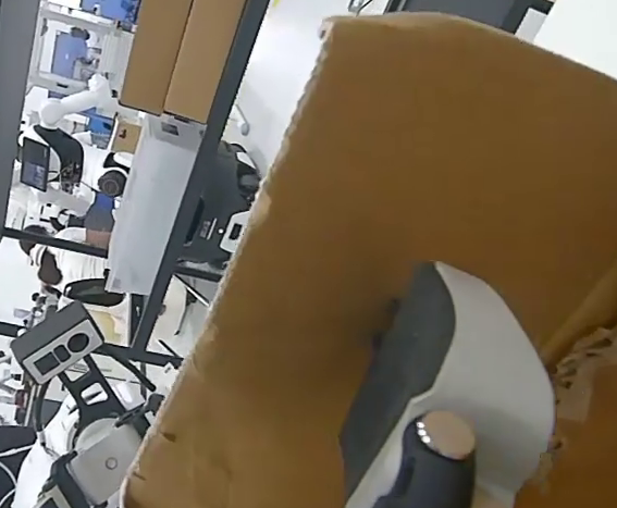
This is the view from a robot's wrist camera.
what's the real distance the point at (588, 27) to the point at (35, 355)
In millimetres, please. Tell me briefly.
461 millimeters
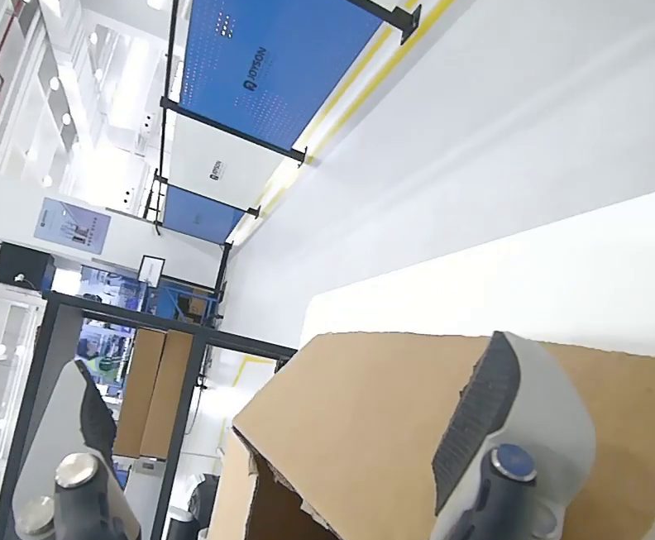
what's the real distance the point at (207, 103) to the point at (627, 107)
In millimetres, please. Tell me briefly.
2103 millimeters
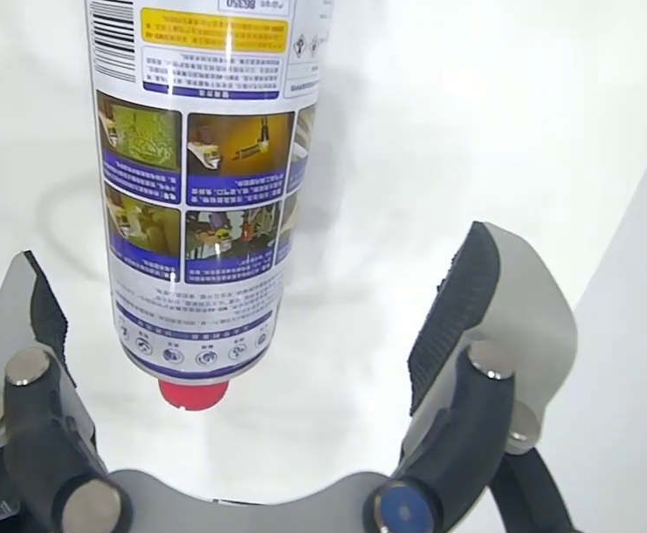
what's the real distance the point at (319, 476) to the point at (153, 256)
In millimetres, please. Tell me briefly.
234 millimeters
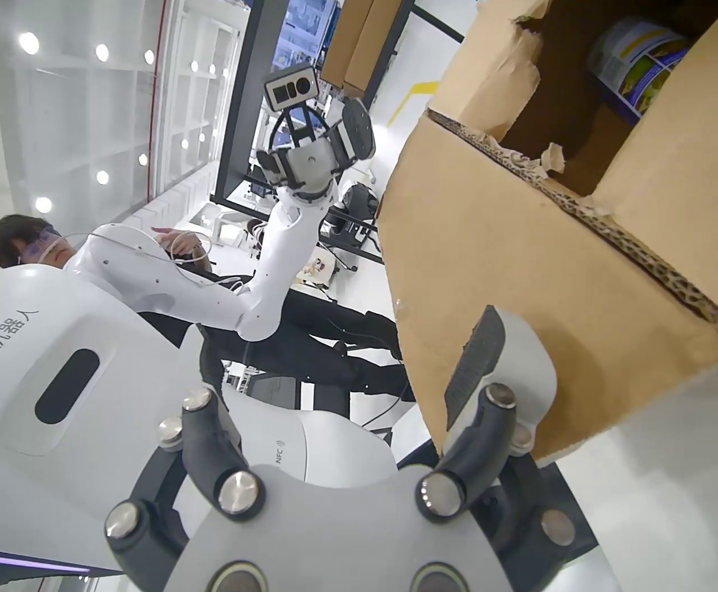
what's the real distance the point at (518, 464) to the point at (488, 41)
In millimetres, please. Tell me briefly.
275 millimeters
